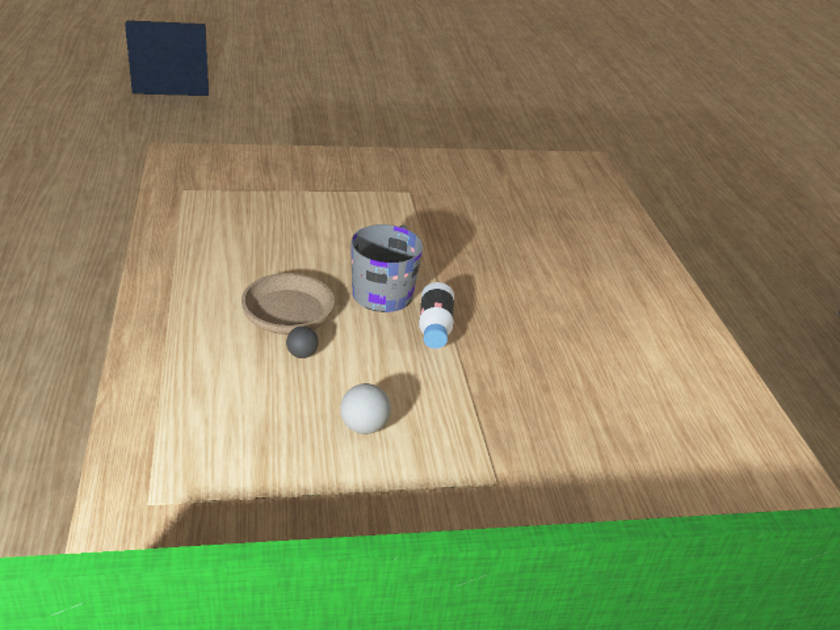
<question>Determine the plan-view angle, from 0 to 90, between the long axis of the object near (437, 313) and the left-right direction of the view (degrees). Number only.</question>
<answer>87</answer>
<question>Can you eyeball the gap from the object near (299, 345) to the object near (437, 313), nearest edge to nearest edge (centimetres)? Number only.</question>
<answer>13.2</answer>
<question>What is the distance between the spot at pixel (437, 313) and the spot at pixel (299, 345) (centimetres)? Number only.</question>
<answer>18.2</answer>
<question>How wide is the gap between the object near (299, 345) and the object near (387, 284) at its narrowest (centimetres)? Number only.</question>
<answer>10.9</answer>
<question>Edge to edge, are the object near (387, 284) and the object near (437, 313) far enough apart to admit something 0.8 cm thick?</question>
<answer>Yep.</answer>
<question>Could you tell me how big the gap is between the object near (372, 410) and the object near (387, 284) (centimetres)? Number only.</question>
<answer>19.0</answer>
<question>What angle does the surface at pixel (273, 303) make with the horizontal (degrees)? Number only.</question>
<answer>0</answer>
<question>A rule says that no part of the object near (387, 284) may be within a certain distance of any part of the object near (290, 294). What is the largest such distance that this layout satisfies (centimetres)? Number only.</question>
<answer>3.3</answer>
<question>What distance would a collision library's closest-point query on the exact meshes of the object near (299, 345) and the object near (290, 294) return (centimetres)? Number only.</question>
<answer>0.7</answer>
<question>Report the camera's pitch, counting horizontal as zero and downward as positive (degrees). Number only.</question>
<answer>37</answer>
